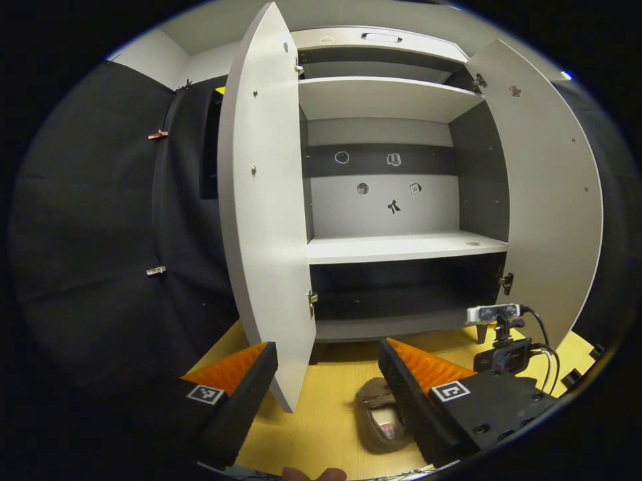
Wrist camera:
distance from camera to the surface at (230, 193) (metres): 0.142
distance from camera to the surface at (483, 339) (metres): 0.406
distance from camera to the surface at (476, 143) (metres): 0.432
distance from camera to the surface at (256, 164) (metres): 0.181
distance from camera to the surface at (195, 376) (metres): 0.079
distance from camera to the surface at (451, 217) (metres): 0.638
